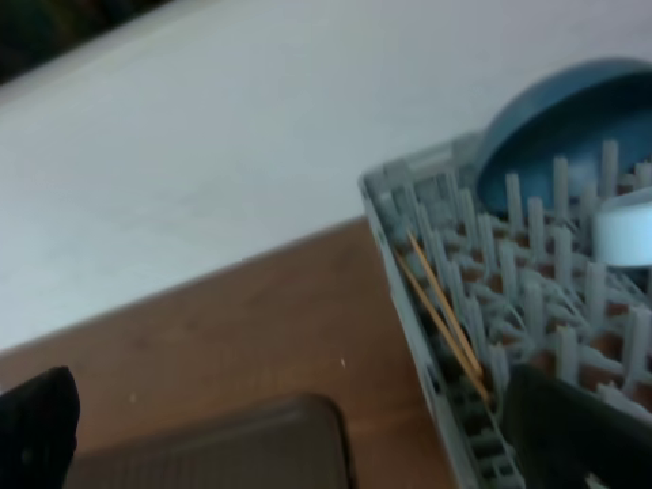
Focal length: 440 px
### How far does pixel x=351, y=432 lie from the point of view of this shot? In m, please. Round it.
0.45 meters

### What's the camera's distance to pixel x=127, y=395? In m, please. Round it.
0.58 meters

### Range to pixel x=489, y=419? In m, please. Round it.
0.40 meters

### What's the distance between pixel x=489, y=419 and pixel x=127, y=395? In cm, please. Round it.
45 centimeters

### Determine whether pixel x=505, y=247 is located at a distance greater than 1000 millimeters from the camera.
no

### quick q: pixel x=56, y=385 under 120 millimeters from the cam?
yes

